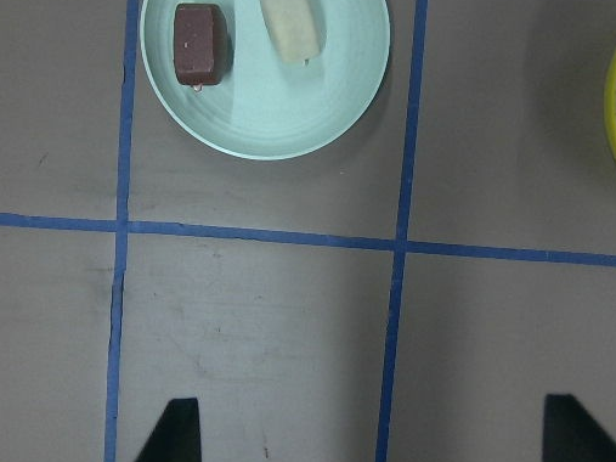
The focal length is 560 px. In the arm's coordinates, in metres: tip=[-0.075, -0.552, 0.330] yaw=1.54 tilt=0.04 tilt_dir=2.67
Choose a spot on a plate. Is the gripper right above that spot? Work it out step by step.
Plate: at (260, 119)
Where the gripper would land: (331, 247)
Error right in the image ~ -0.059 m
Error up in the image ~ 0.111 m
Image right, in the arm's axes = (cos(yaw), sin(yaw)) = (cos(1.54), sin(1.54)) = (0.031, 1.000)
Image up, in the arm's axes = (-sin(yaw), cos(yaw)) = (-1.000, 0.031)
Move = error right * image right + error up * image up = -0.059 * (0.031, 1.000) + 0.111 * (-1.000, 0.031) = (-0.113, -0.056) m
Target = tip + move = (-0.075, -0.552) + (-0.113, -0.056) = (-0.188, -0.608) m
Distance to move = sqrt((-0.113)**2 + (-0.056)**2) = 0.126 m
Lined up (within 0.02 m)? 0.126 >= 0.02, so no
